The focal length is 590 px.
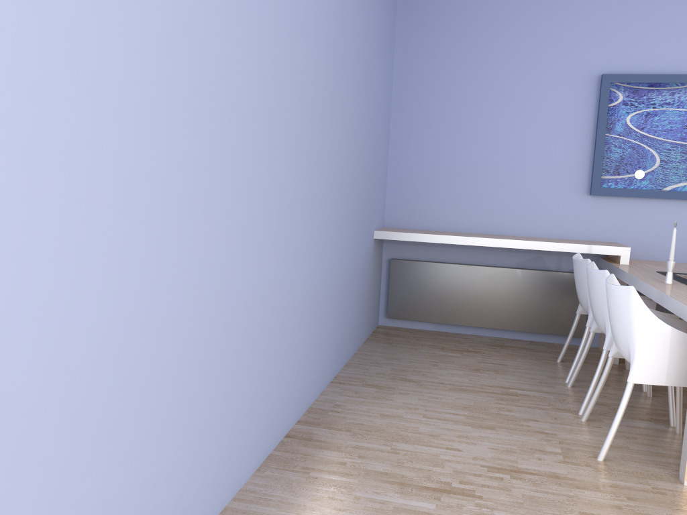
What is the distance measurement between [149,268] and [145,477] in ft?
1.84

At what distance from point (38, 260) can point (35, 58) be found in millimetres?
376

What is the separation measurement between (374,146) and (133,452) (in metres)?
3.20

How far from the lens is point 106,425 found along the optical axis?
54.9 inches

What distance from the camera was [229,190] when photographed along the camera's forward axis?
1962 millimetres

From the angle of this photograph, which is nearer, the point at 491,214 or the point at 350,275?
the point at 350,275

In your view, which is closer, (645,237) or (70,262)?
(70,262)

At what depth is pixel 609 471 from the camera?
2562mm

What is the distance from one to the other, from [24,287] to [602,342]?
4.34 meters

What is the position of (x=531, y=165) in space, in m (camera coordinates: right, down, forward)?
(1.48, -0.73, 4.69)

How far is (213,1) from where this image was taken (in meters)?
1.75

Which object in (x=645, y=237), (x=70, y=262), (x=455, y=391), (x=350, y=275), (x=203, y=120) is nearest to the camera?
(x=70, y=262)

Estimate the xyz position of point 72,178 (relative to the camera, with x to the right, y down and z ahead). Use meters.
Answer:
(-0.55, -0.16, 1.22)

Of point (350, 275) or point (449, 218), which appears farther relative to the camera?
point (449, 218)

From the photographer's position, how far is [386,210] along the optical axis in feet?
16.4

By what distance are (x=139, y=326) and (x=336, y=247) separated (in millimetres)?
2012

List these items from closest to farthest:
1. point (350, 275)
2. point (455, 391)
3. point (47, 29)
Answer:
point (47, 29) → point (455, 391) → point (350, 275)

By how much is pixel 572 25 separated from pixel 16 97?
4.42 meters

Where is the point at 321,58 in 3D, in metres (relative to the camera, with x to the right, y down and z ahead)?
(-0.11, -0.96, 2.86)

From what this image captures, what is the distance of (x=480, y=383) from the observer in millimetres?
3656

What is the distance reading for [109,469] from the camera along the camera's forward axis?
1419 millimetres

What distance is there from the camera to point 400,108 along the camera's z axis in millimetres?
4886

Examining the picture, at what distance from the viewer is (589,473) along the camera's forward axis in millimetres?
2533
